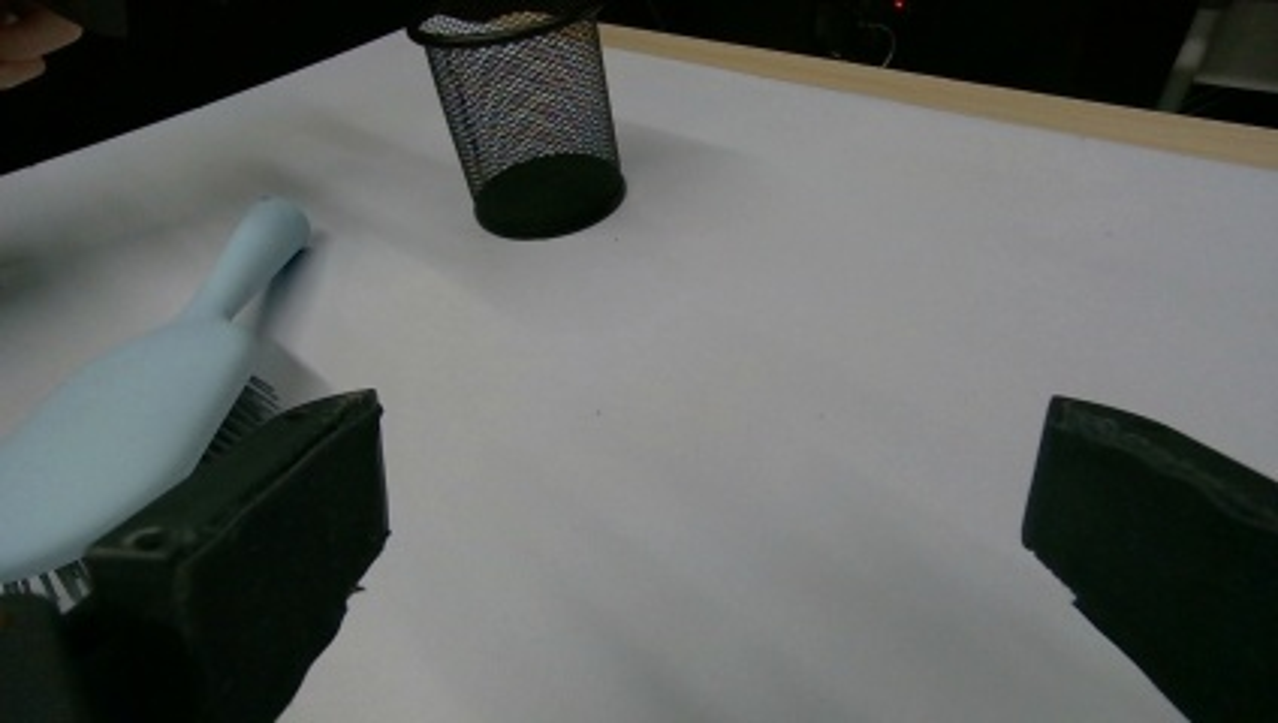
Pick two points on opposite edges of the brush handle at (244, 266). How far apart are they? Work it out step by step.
Actual span ≈ 2.3 cm
Edge pixels: (227, 250), (264, 286)
Span in pixels = sqrt((264 - 227)^2 + (286 - 250)^2) = 52 px
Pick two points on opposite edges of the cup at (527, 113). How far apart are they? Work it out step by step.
Actual span ≈ 7.5 cm
Edge pixels: (450, 124), (609, 103)
Span in pixels = sqrt((609 - 450)^2 + (124 - 103)^2) = 160 px
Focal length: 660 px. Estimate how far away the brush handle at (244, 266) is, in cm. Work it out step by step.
Distance from the camera = focal length * actual span / span in pixels = 660 * 2.3 / 52 = 29.2 cm
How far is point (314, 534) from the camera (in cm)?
6.8
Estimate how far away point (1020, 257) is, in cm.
27.1
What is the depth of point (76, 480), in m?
0.187
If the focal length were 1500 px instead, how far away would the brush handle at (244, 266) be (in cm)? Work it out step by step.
Distance from the camera = focal length * actual span / span in pixels = 1500 * 2.3 / 52 = 66.3 cm
